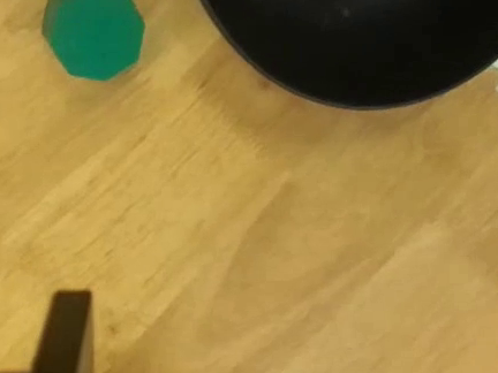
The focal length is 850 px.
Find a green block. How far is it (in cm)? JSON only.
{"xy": [90, 21], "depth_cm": 34.2}
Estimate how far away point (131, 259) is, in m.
0.421
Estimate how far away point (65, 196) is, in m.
0.403
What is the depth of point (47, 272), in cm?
41.3
